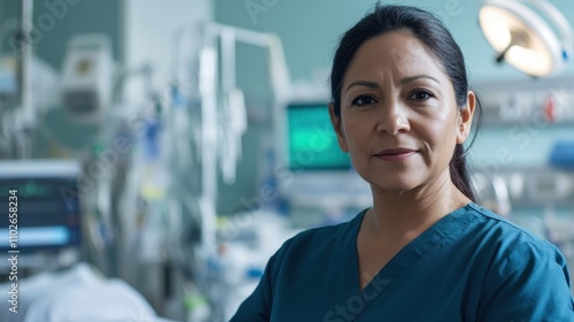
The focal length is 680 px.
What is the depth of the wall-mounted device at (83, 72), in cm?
309.6
